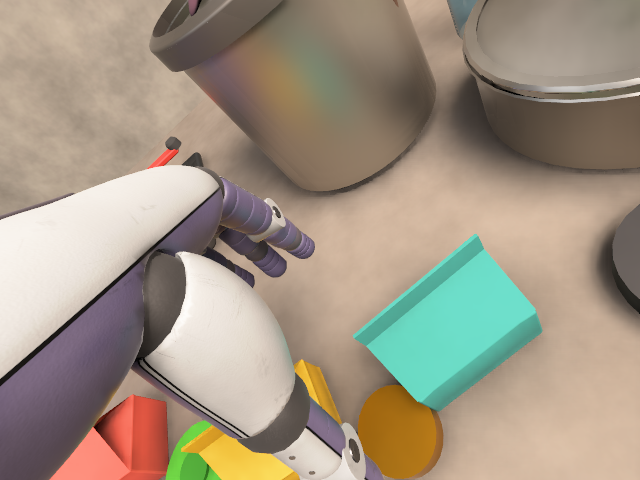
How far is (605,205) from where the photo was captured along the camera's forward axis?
0.23 meters

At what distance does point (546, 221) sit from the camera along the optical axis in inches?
9.68

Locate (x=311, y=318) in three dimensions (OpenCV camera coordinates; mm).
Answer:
(-8, 71, 317)

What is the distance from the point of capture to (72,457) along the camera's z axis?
0.29 metres

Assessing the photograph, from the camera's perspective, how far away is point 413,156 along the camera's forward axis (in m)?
0.35

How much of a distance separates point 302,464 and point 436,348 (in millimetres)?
111

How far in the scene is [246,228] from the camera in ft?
0.53

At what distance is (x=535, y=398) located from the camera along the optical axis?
20.0 centimetres

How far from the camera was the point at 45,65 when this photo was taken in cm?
104.7

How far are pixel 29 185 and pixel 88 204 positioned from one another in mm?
1521

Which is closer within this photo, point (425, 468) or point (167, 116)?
point (425, 468)

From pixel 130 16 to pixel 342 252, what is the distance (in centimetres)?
114.5

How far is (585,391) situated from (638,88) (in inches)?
8.62

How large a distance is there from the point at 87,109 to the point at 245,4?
1209 millimetres

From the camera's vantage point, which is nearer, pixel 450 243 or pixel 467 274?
pixel 467 274

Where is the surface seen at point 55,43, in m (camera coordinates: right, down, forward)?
(-0.773, -0.574, 1.025)

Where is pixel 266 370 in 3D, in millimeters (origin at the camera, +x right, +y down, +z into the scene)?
(-14, 33, 89)

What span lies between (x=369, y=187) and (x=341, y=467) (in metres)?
0.28

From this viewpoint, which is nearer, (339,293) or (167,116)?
(339,293)

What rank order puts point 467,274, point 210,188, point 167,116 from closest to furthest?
point 210,188, point 467,274, point 167,116

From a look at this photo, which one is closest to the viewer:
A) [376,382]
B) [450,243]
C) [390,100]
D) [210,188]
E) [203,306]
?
[203,306]

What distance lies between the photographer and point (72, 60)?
3.485 ft

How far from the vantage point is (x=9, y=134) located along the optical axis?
1.12 meters
